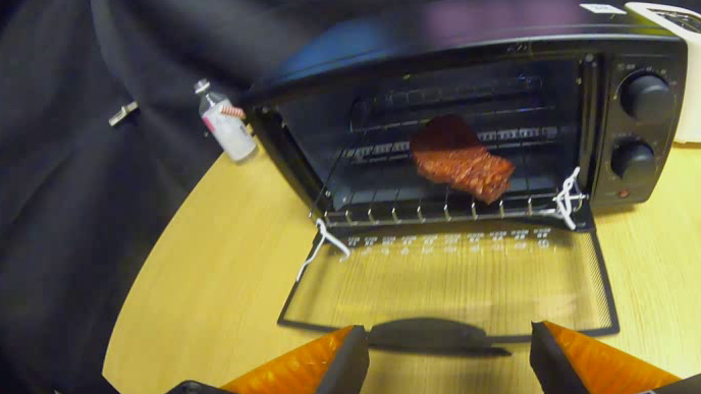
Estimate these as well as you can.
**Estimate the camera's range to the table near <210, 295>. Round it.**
About 40 cm.

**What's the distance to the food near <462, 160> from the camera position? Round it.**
I'd estimate 24 cm.

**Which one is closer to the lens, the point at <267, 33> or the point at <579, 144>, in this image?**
The point at <579, 144> is closer to the camera.

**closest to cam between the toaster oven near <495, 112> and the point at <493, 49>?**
Going with the point at <493, 49>.

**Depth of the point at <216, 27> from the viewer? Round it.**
About 66 cm from the camera.

